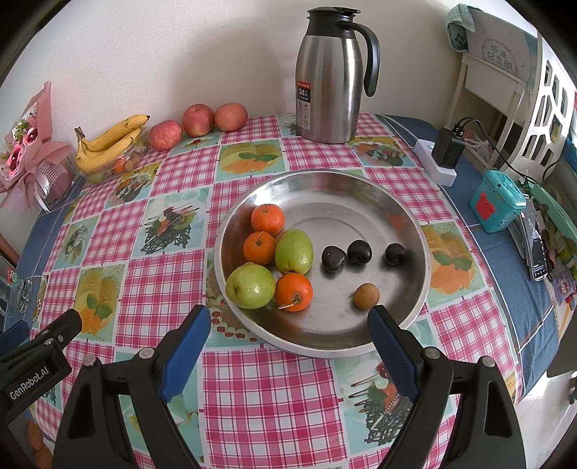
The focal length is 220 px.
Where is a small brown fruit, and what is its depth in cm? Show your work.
Position in the image: (366, 296)
Opposite edges: (356, 307), (376, 287)
Apparent size = √((376 - 356)² + (307 - 287)²) = 28 px
True size ≈ 2.8 cm
Distance = focal length × true size / apparent size = 220 × 2.8 / 28 = 22.0 cm
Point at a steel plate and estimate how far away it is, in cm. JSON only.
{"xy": [325, 187], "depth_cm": 29.7}
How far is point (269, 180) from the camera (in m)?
0.28
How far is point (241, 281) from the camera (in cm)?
17.4
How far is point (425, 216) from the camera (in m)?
0.28
